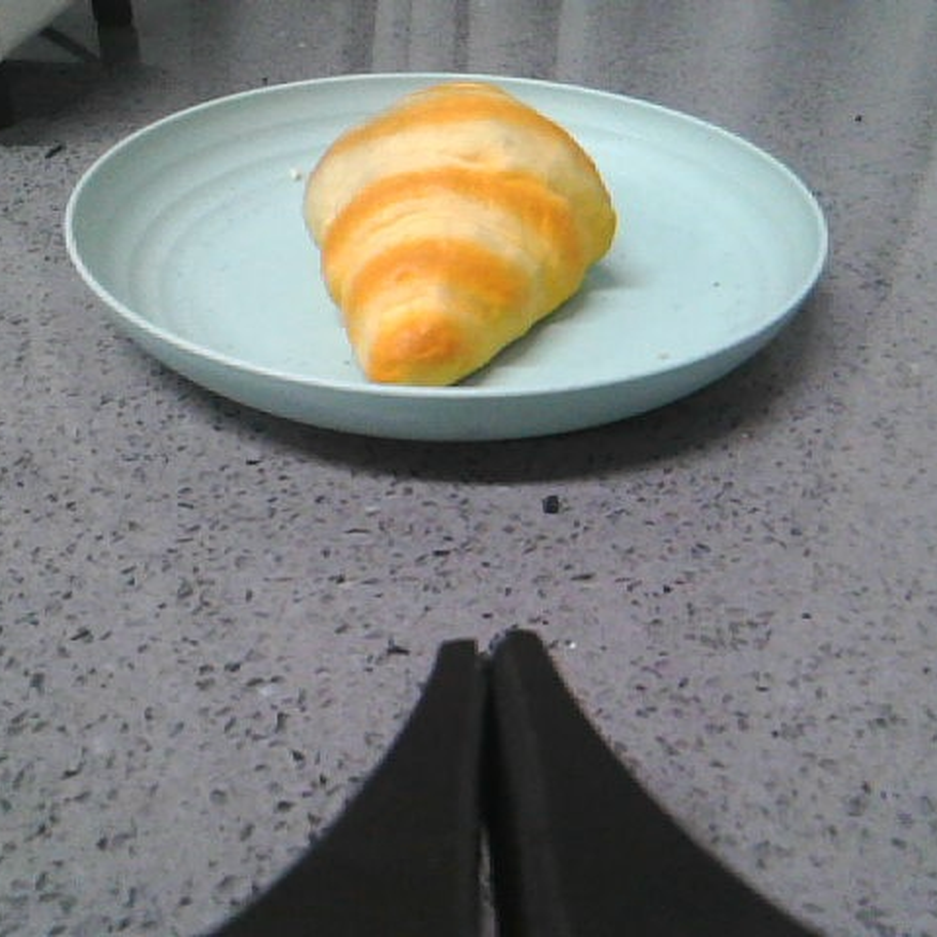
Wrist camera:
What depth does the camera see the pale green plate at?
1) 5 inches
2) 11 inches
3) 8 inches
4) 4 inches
2)
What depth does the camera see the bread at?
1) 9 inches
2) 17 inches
1)
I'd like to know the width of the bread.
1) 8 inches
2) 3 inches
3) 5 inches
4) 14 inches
2)
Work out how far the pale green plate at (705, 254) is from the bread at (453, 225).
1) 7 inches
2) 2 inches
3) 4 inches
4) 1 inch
3)
